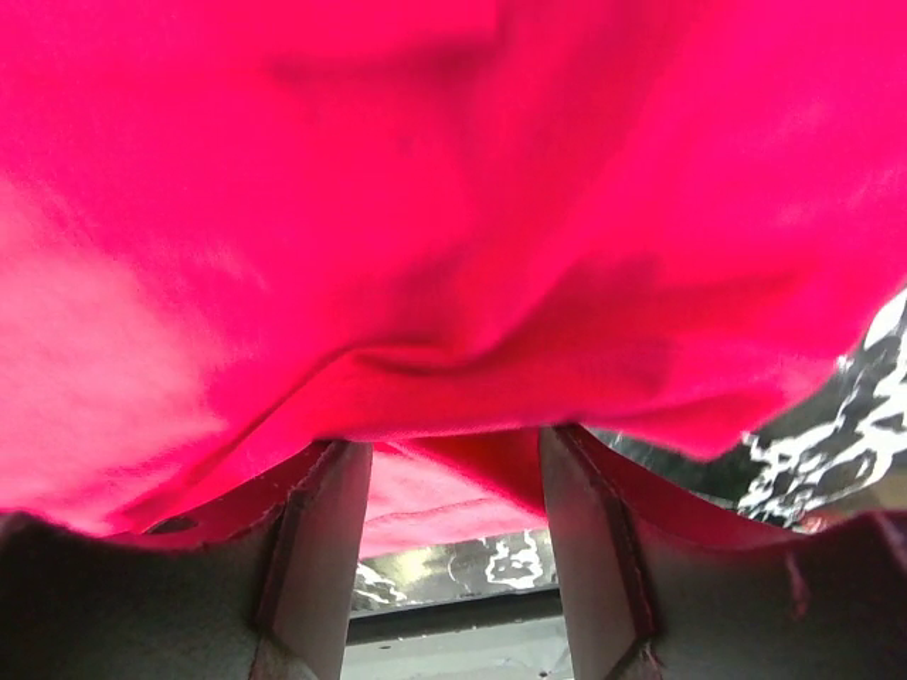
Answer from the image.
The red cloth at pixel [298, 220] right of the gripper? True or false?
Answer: False
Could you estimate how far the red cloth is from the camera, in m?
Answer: Roughly 0.107 m
